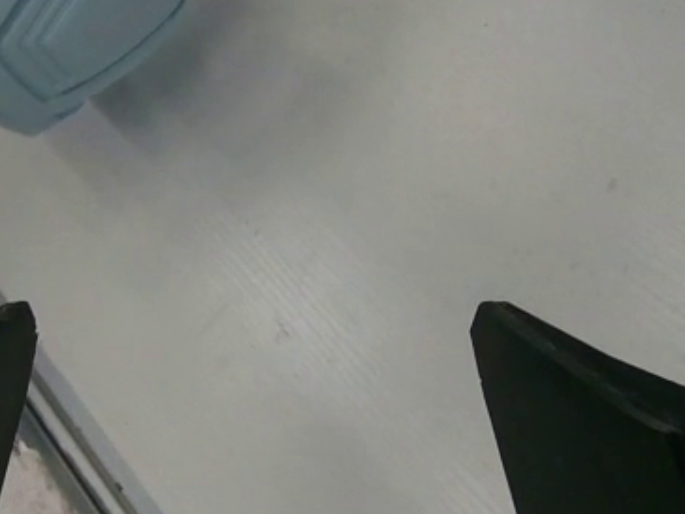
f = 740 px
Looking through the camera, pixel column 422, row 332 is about 352mm away.
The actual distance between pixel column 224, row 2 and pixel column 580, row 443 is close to 368mm.
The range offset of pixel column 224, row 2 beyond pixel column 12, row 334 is 285mm.
